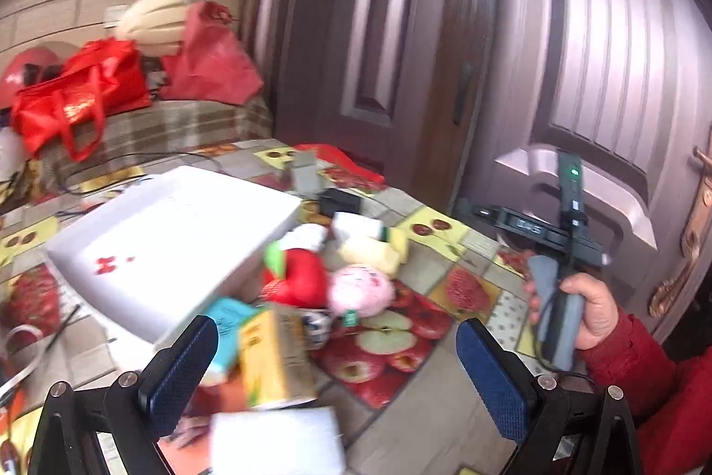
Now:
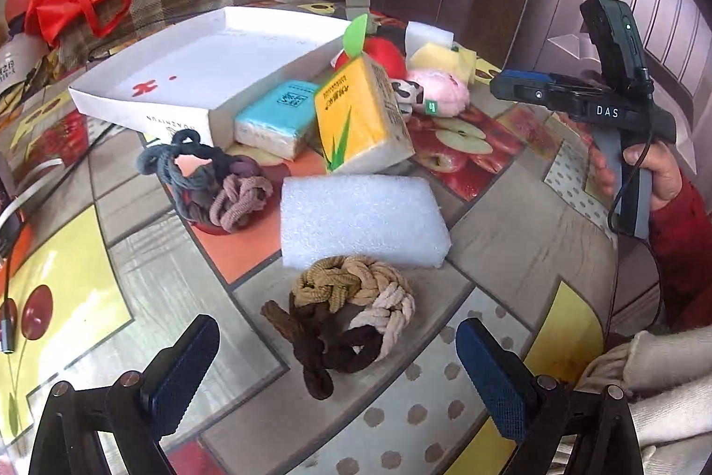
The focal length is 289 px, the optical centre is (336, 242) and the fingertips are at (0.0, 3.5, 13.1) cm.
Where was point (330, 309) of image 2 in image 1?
out of view
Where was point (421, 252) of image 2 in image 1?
[320, 473]
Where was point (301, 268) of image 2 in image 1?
out of view
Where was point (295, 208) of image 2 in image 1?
[221, 442]
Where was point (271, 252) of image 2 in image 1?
[209, 465]
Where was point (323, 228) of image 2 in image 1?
[242, 458]
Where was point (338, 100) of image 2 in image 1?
[254, 348]
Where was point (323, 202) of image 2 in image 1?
[243, 437]
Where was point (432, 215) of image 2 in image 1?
[329, 444]
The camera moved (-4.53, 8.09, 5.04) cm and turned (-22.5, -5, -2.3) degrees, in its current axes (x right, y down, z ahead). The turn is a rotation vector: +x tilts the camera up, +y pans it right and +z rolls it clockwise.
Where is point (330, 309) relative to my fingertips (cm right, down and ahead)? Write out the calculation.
Match in image 1: out of view, so can't triangulate
Depth by eye: about 12.2 cm
Right of the camera = (x - centre x) * depth / focal length = (330 - 336) * 12.2 / 289 = -0.3 cm
Down from the camera = (y - centre y) * depth / focal length = (309 - 242) * 12.2 / 289 = 2.8 cm
From the fingertips = (right, down, depth) - fingertips = (-0.3, 2.8, 12.2) - (0.0, 3.5, 13.1) = (-0.3, -0.7, -0.9) cm
Is that point where the fingertips would close? yes
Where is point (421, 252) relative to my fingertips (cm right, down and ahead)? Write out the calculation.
Match in image 1: (320, 473)
Lens distortion: too large to triangulate
Depth by eye: about 14.3 cm
Right of the camera = (x - centre x) * depth / focal length = (421 - 336) * 14.3 / 289 = 4.2 cm
Down from the camera = (y - centre y) * depth / focal length = (252 - 242) * 14.3 / 289 = 0.5 cm
From the fingertips = (right, down, depth) - fingertips = (4.2, 0.5, 14.3) - (0.0, 3.5, 13.1) = (4.2, -3.0, 1.2) cm
Is that point where the fingertips would close? no
